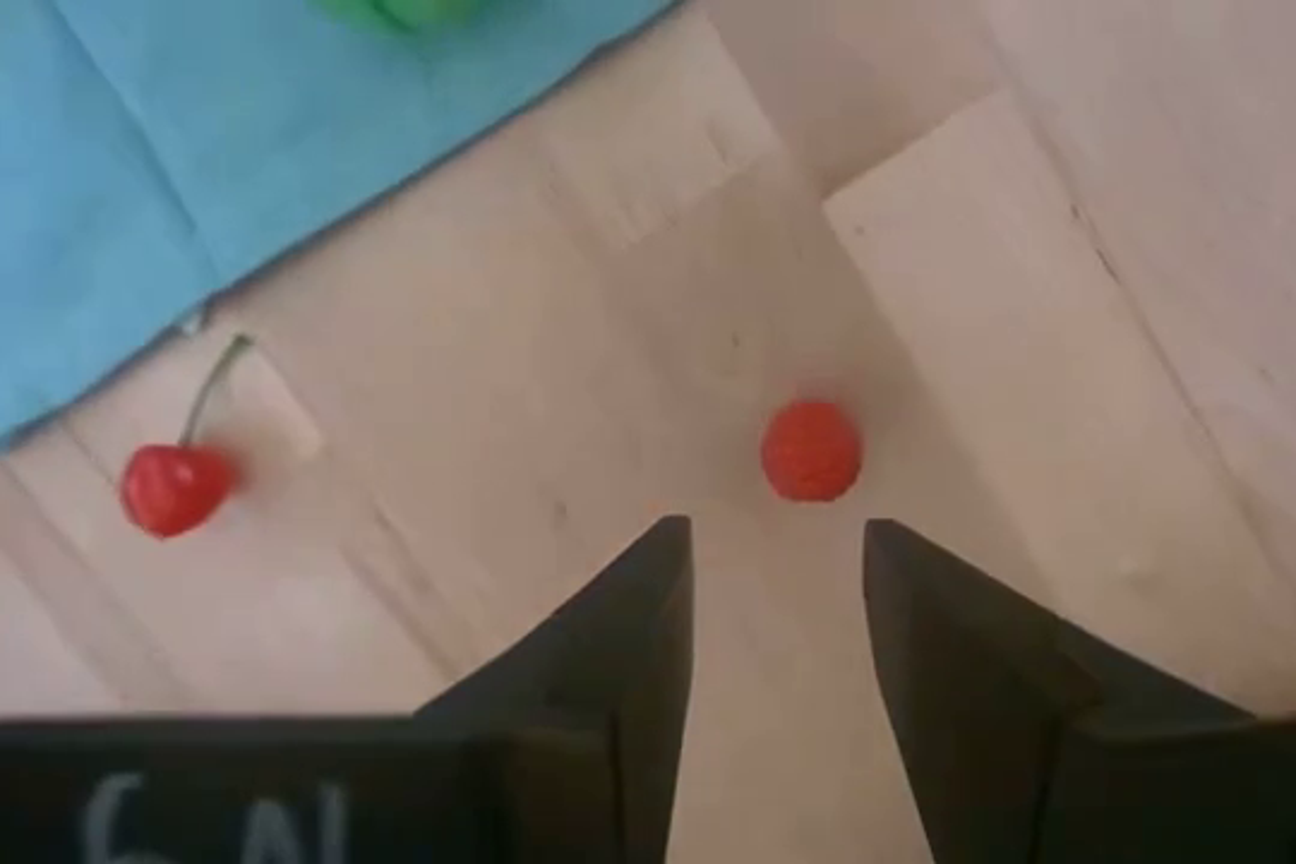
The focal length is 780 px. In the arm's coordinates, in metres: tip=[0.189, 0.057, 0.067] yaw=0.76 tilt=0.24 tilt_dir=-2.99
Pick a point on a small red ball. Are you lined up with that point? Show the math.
Small red ball: at (812, 452)
Where the gripper would land: (823, 445)
Offset right in the picture: about -0.002 m
Offset up in the picture: about -0.002 m
Picture right, in the arm's axes = (cos(yaw), sin(yaw)) = (cos(0.76), sin(0.76)) = (0.725, 0.689)
Picture up, in the arm's axes = (-sin(yaw), cos(yaw)) = (-0.689, 0.725)
Move = offset right * picture right + offset up * picture up = -0.002 * (0.725, 0.689) + (-0.002) * (-0.689, 0.725) = (0.000, -0.003) m
New position = tip + move = (0.189, 0.057) + (0.000, -0.003) = (0.189, 0.054) m
Length of the move = sqrt(0.000^2 + (-0.003)^2) = 0.003 m
Lined up (within 0.02 m)? 0.003 < 0.02, so yes
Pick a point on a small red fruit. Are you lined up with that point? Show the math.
Small red fruit: at (178, 476)
Where the gripper would land: (823, 445)
Offset right in the picture: about -0.168 m
Offset up in the picture: about -0.017 m
Picture right, in the arm's axes = (cos(yaw), sin(yaw)) = (cos(0.76), sin(0.76)) = (0.725, 0.689)
Picture up, in the arm's axes = (-sin(yaw), cos(yaw)) = (-0.689, 0.725)
Move = offset right * picture right + offset up * picture up = -0.168 * (0.725, 0.689) + (-0.017) * (-0.689, 0.725) = (-0.110, -0.128) m
New position = tip + move = (0.189, 0.057) + (-0.110, -0.128) = (0.079, -0.071) m
Length of the move = sqrt((-0.110)^2 + (-0.128)^2) = 0.169 m
Lined up (within 0.02 m)? 0.169 >= 0.02, so no
